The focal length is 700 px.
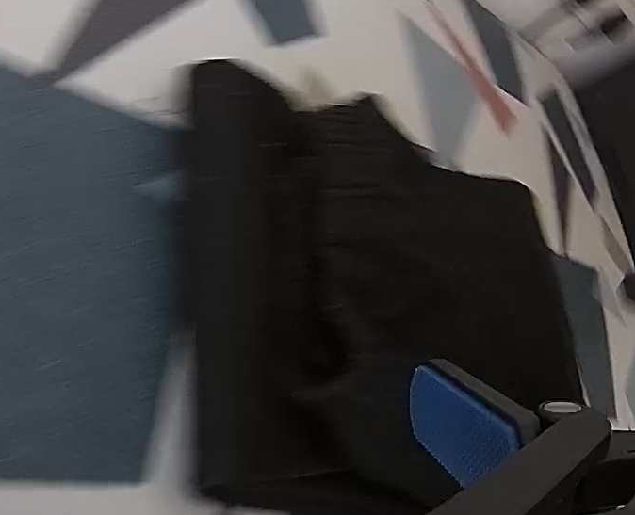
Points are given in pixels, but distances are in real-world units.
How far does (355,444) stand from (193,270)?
8.3 cm

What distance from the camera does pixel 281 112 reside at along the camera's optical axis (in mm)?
286

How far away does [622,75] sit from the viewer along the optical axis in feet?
2.525

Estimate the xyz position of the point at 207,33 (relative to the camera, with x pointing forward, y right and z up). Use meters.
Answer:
(0.319, -0.050, 0.106)

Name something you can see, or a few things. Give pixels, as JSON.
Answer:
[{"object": "black knit garment", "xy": [364, 293]}]

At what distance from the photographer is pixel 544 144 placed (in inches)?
24.64

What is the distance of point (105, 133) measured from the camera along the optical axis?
9.86 inches

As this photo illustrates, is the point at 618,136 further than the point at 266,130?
Yes

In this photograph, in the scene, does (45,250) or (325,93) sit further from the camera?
(325,93)

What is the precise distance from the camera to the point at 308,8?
1.314 feet

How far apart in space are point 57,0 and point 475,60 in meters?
0.405

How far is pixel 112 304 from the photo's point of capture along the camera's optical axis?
0.226 m

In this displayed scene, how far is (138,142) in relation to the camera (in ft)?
0.857

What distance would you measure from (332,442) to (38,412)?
0.100m

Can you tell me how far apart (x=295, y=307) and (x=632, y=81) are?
676 millimetres

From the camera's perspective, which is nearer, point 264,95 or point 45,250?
point 45,250

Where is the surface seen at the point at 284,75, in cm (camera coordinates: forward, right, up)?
(35.3, -1.6, 9.2)

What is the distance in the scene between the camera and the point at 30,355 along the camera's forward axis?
0.646 feet
